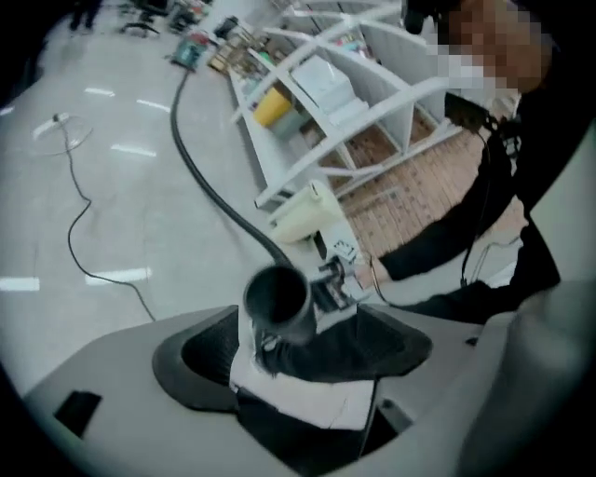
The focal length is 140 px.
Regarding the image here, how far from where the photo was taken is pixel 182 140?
0.581 m

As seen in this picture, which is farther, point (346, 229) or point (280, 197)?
point (346, 229)

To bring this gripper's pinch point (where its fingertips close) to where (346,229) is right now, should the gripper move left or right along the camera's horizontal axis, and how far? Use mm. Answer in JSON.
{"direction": "right", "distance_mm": 415}

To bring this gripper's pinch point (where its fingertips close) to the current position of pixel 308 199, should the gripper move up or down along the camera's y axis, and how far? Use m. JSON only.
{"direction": "up", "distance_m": 0.250}

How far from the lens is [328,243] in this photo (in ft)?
4.271

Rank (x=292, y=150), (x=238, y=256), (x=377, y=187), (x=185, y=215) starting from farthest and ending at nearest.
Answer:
(x=292, y=150) → (x=377, y=187) → (x=238, y=256) → (x=185, y=215)

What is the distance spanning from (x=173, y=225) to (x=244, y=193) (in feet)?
1.578

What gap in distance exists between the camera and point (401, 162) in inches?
37.81

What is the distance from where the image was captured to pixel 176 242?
43.0cm

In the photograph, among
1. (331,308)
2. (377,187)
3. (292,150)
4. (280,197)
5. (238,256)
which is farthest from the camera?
(292,150)

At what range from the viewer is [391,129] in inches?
31.35

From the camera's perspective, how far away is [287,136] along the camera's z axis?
1286 millimetres

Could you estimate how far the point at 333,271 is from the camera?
0.981 ft

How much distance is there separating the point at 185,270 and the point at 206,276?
0.080 m

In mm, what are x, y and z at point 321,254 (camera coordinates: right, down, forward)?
(205, 159, 1306)

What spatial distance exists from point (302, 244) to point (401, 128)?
1.089 meters

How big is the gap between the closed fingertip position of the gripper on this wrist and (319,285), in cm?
19.8

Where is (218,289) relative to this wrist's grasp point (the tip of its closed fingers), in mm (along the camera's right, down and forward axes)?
(-326, 148, 382)

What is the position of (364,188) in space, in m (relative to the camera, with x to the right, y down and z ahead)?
(0.569, -0.434, 1.147)

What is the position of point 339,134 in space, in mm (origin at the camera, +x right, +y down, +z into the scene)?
(185, -483, 564)

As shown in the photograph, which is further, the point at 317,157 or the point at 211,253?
the point at 317,157

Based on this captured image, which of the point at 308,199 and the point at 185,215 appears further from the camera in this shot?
the point at 308,199

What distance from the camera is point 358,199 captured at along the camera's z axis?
1.186m

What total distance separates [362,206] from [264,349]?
1.218 meters

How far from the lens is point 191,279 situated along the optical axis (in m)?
0.425

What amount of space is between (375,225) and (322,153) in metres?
0.800

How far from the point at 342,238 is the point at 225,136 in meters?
1.312
